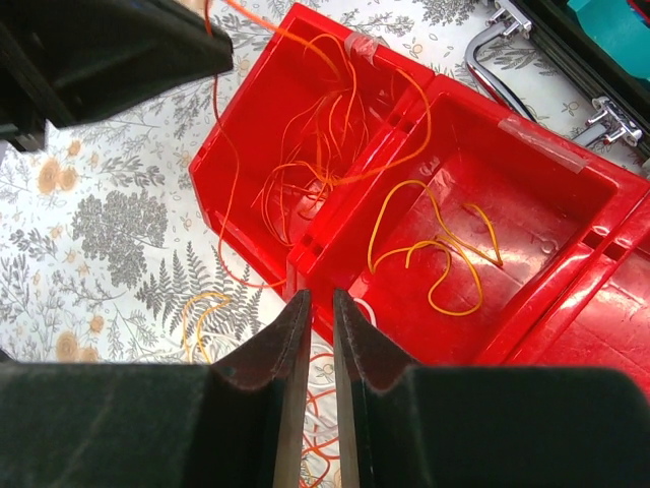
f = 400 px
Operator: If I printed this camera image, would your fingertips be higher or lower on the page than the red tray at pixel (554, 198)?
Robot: lower
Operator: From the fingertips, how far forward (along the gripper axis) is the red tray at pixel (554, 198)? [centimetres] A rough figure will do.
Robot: 10 cm
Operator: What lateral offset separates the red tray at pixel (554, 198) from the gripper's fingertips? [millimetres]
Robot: 140 mm to the right
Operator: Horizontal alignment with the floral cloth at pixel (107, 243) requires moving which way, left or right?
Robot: left
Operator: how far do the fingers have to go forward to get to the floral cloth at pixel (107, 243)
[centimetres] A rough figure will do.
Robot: 20 cm
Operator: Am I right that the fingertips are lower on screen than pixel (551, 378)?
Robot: no
